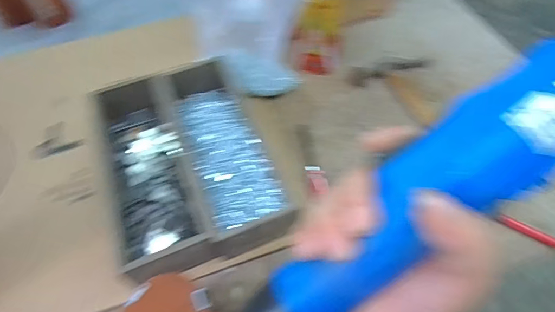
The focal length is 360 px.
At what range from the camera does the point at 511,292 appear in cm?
98.1

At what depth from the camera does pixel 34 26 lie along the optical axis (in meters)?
0.706

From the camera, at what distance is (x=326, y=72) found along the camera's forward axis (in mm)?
600

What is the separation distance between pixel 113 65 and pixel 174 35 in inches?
5.85

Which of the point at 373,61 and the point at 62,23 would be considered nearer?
the point at 373,61

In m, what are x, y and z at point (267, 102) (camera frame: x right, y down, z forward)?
(-0.016, -0.086, 0.587)

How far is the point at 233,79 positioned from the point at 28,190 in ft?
1.065

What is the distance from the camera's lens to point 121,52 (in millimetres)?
729

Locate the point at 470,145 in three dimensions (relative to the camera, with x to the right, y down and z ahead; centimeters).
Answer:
(8.6, -0.4, 16.4)

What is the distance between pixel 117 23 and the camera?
824 mm

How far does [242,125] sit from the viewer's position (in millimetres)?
512

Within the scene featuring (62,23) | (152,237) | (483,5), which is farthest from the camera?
(483,5)

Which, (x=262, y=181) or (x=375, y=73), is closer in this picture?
(x=262, y=181)

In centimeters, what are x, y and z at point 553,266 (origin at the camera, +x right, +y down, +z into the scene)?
(76.1, 30.5, 100.5)

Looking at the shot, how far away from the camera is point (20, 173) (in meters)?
0.516

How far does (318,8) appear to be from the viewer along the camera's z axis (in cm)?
53.0

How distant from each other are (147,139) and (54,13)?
1.282ft

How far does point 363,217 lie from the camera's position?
0.167 metres

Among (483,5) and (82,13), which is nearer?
(82,13)

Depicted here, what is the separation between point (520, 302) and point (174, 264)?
989mm

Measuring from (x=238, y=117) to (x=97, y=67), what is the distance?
0.357 metres

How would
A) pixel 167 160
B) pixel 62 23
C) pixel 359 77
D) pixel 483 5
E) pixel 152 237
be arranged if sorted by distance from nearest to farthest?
pixel 152 237 → pixel 167 160 → pixel 359 77 → pixel 62 23 → pixel 483 5

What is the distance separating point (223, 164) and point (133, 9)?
0.580 metres
